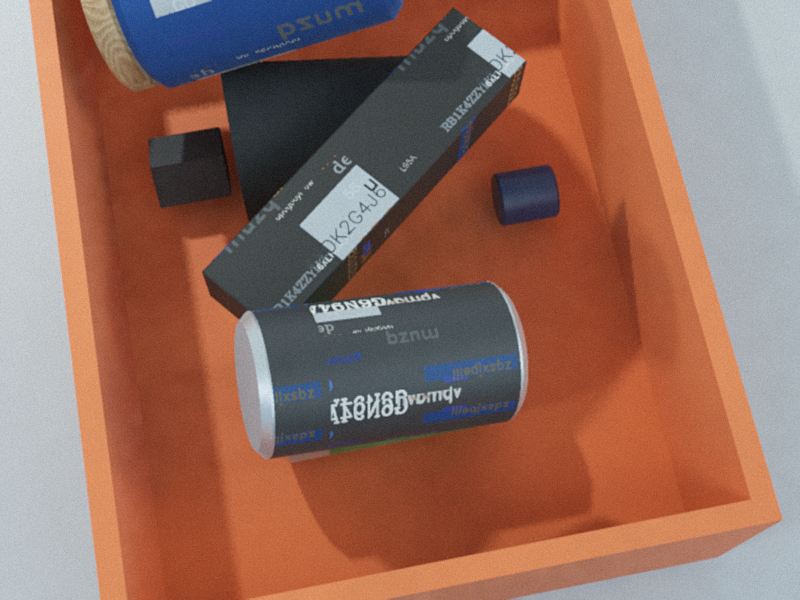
What's the range from the camera to the block seen at (189, 167)? A rough figure will do.

28 inches or so.

Estimate the distance between the camera and the box seen at (369, 172). A rough figure will do.

Maybe 25 inches.

Please determine how far apart the cylinder seen at (525, 195) and the block seen at (189, 167) are. A rough figure will do.

The distance is about 7 inches.

